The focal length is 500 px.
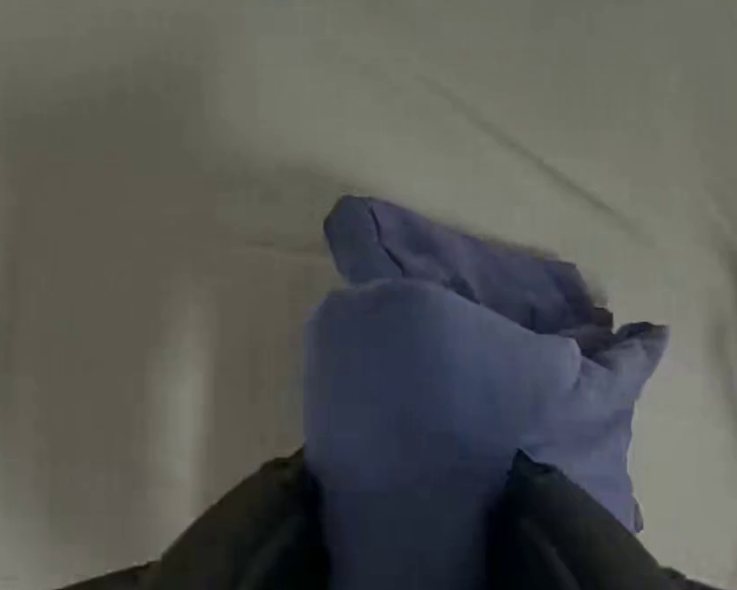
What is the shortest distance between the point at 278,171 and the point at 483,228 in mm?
98

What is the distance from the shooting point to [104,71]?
18.6 cm

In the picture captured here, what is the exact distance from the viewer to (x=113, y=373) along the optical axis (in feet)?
0.584

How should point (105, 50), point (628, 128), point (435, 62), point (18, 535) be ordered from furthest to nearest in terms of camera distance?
point (628, 128)
point (435, 62)
point (105, 50)
point (18, 535)

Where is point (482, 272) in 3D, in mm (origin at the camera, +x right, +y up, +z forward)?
(51, 10, 221)

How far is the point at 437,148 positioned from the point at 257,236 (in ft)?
0.311

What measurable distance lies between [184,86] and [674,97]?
0.322 m

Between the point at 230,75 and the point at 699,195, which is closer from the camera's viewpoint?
the point at 230,75

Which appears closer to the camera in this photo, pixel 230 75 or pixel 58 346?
pixel 58 346

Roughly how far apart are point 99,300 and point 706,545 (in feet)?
1.179

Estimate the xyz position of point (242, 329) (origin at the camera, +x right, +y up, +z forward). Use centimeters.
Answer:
(-4.9, -1.4, 19.4)

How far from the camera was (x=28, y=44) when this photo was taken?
0.177 meters

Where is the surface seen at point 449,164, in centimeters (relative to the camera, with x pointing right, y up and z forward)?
(3.8, 6.2, 23.0)

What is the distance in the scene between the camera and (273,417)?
19.3 centimetres

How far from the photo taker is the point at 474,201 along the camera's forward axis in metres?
0.231

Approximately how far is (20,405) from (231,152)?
0.134m

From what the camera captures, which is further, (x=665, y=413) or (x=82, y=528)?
(x=665, y=413)

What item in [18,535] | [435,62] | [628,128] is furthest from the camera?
[628,128]

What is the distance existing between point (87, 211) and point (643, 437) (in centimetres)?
29.0

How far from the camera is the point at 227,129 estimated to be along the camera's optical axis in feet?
0.655

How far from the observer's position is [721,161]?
0.303 m

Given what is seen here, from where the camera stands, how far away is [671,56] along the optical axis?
307mm

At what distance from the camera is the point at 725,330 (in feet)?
0.902
